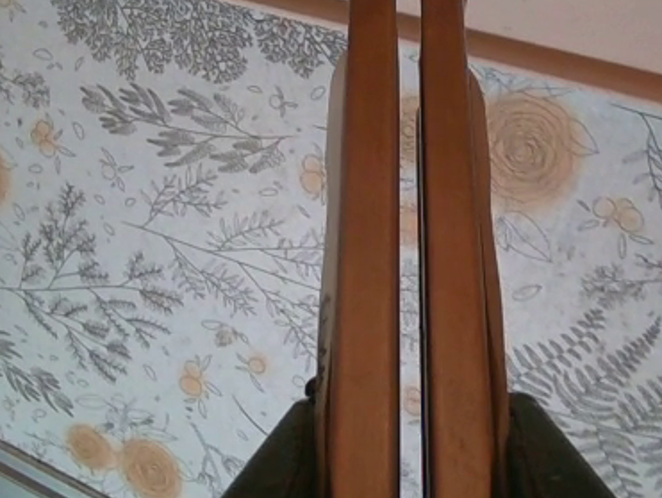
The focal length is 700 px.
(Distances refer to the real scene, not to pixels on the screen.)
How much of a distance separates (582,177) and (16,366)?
32.3 centimetres

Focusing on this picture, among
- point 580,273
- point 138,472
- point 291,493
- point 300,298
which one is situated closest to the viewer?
point 291,493

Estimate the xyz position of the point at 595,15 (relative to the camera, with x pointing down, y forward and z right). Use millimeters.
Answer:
(-80, 227, 91)

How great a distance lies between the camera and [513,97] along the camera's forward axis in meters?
0.250

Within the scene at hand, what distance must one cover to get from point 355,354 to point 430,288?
13 millimetres

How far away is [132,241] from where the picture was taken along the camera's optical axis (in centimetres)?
34.5

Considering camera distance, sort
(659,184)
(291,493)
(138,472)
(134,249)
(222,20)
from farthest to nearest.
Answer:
(138,472) → (134,249) → (222,20) → (659,184) → (291,493)

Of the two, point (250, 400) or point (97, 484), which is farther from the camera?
point (97, 484)

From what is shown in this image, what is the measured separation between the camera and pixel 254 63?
28.9cm

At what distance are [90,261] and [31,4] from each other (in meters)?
0.125

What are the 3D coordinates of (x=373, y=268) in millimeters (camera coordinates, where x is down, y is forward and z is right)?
(2, 84, 5)

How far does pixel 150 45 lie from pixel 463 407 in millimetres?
269

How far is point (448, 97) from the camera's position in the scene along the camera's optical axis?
0.312 ft

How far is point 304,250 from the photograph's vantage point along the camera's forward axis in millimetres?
308

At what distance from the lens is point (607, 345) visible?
0.266 metres

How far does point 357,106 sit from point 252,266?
23.4 cm

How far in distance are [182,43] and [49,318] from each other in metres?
0.173

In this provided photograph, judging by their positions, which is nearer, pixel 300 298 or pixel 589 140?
pixel 589 140

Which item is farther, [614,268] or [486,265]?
[614,268]

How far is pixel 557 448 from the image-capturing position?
7.4 centimetres

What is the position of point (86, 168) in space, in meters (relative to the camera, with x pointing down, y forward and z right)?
(-0.039, 0.343, -0.117)

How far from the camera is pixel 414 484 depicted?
309 millimetres

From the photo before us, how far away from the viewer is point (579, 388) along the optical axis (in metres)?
0.276
